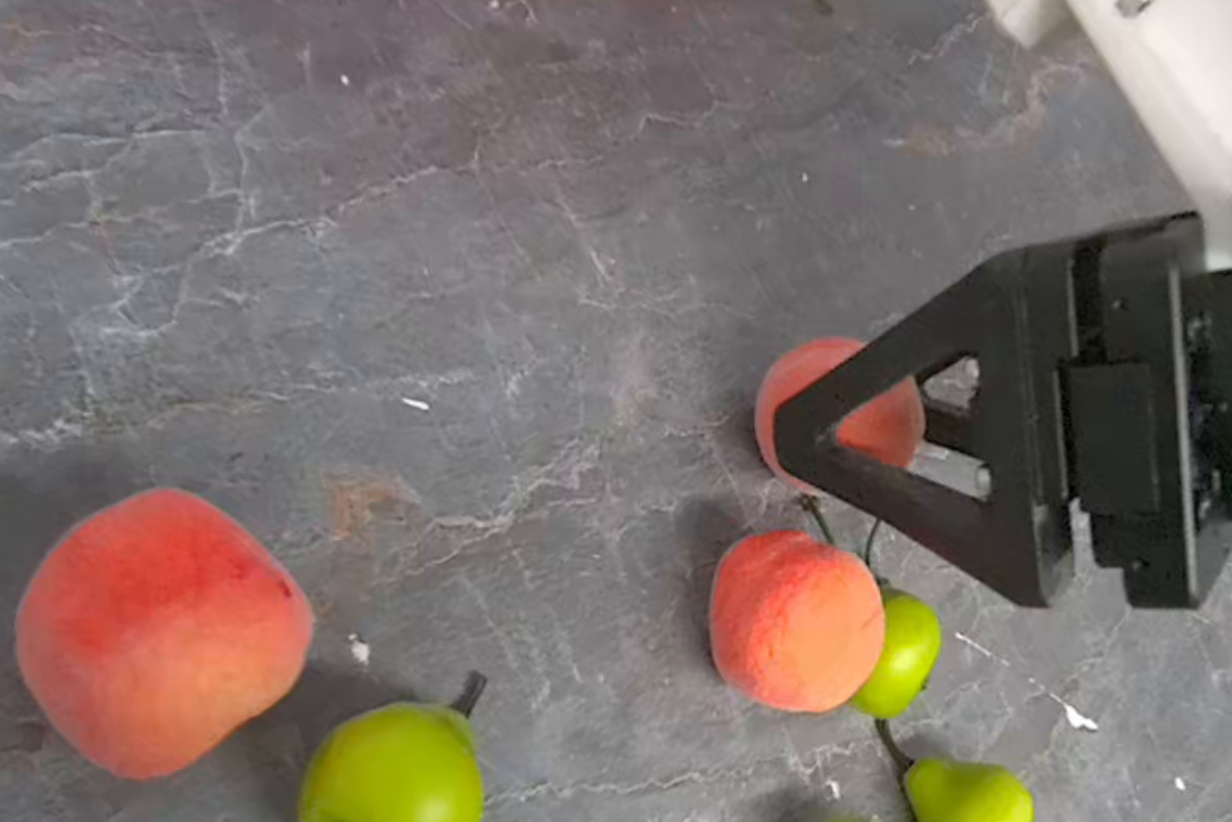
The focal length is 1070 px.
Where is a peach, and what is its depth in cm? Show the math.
Position in the image: (159, 615)
Opposite edges: (78, 523), (228, 730)
Size in the image = sqrt((228 - 78)**2 + (730 - 523)**2) = 256 px
Real size ~ 3.8 cm
Depth = focal length * real size / size in the image = 1070 * 3.8 / 256 = 15.9 cm
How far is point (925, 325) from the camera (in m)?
0.222
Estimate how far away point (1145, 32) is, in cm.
20.8
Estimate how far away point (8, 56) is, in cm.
20.1
